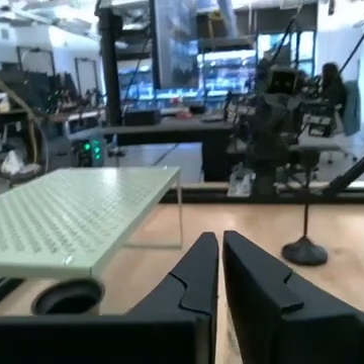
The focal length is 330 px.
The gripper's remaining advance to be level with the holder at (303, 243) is 348 millimeters.
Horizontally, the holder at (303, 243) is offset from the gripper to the right.
